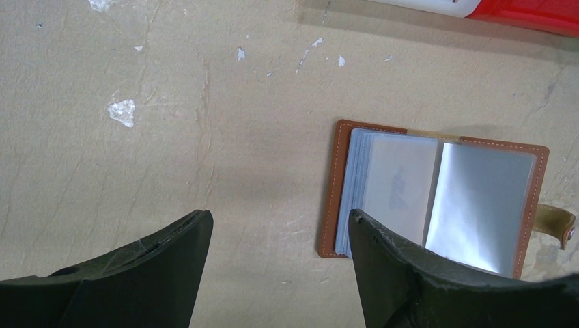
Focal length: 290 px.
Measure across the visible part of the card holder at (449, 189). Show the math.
True size ≈ 13.7 cm
Edge pixels: (329, 187), (534, 214)
Size in the image = √((534 − 329)² + (214 − 187)²) = 207 px
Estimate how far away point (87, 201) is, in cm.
19.0
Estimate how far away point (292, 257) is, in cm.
22.2
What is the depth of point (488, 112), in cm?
23.8
